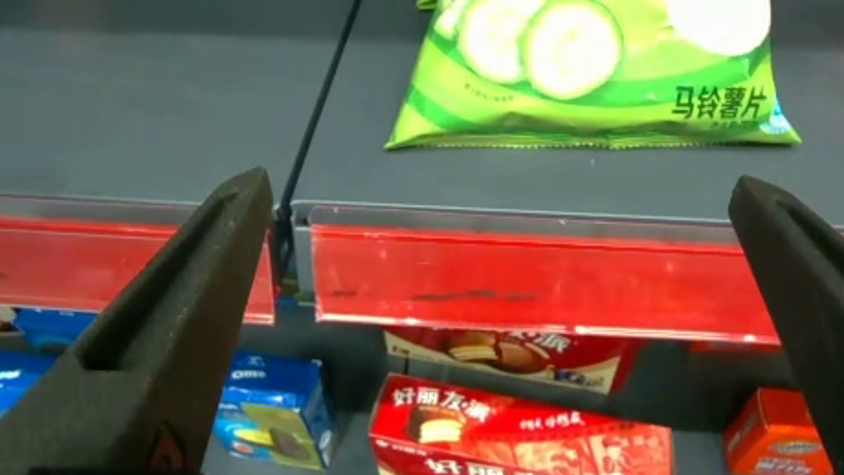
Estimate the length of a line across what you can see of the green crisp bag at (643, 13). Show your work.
True size ≈ 12.3 cm
Edge pixels: (433, 13), (769, 13)
Size in pixels = 769 - 433 = 336 px
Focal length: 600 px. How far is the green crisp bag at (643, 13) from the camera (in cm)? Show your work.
Depth = focal length * true size / size in pixels = 600 * 12.3 / 336 = 22.0 cm
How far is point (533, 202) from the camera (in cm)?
22.7
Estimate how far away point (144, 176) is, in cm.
23.9
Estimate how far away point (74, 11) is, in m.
0.321
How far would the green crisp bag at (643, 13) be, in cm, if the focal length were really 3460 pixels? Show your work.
Depth = focal length * true size / size in pixels = 3460 * 12.3 / 336 = 126.7 cm
